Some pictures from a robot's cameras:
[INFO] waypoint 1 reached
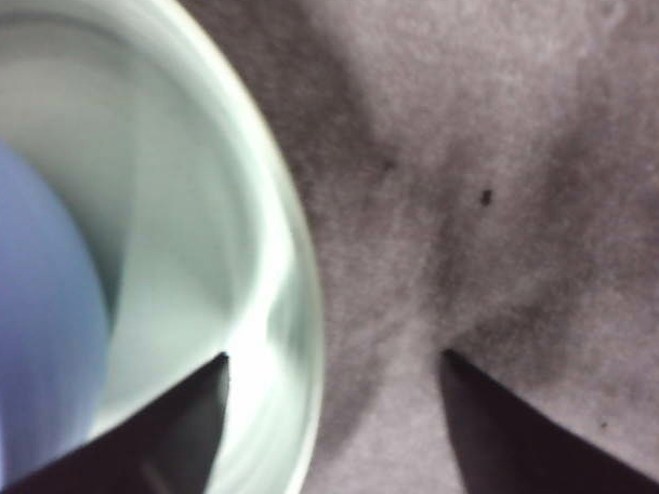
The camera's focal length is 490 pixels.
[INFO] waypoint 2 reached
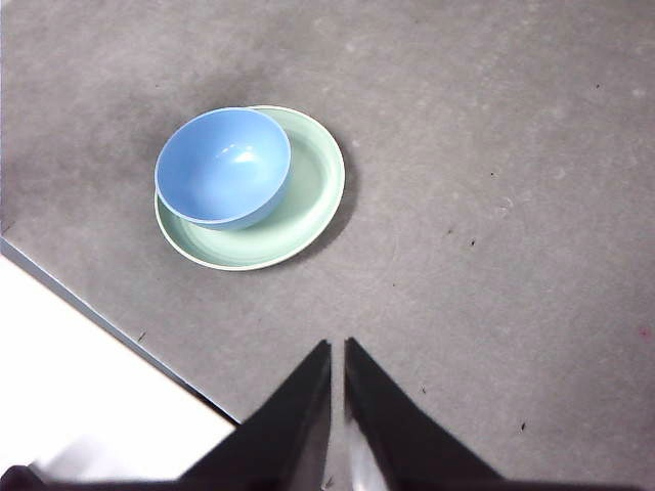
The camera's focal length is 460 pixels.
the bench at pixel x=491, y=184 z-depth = 47.2 cm.
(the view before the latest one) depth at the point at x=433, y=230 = 11.9 cm.
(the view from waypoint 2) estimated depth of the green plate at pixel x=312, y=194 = 48.6 cm.
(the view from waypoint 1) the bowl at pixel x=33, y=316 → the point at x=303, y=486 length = 9.0 cm.
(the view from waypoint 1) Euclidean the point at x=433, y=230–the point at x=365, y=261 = 1.9 cm.
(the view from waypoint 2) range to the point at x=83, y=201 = 52.0 cm.
